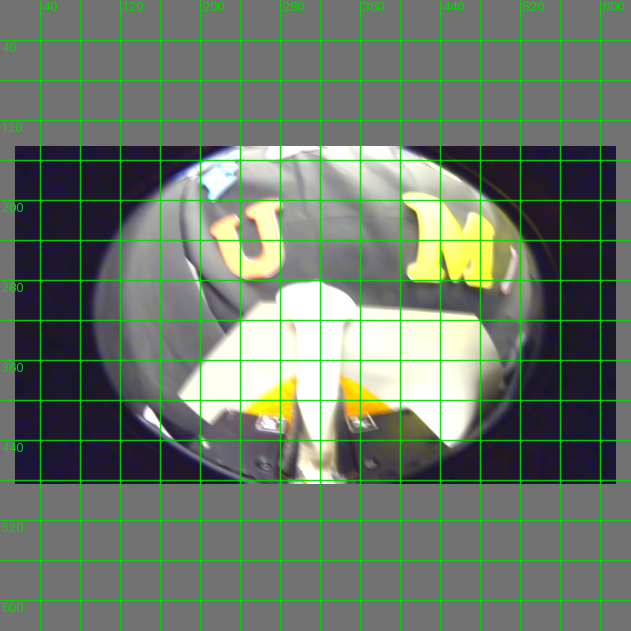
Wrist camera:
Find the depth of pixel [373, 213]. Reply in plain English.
Close to 27.2 centimeters.
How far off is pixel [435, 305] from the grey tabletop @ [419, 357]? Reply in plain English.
I get 38.0 centimeters.
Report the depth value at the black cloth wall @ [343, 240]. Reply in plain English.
The black cloth wall @ [343, 240] sits about 34.1 centimeters away.
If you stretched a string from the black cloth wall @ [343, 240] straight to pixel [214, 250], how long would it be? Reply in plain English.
Roughly 45.6 centimeters in a straight line.
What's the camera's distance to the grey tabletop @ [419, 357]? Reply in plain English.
13.2 centimeters, roughly.
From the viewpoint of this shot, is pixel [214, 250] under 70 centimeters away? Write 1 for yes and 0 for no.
1
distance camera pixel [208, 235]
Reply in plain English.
About 35.6 centimeters from the camera.
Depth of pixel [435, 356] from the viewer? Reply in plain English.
I'd estimate 13.0 centimeters.
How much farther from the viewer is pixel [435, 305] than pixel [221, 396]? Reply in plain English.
Around 27.3 centimeters deeper.
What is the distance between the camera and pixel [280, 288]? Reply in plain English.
47.5 centimeters from the camera.
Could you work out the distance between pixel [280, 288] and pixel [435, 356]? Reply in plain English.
roughly 46.1 centimeters
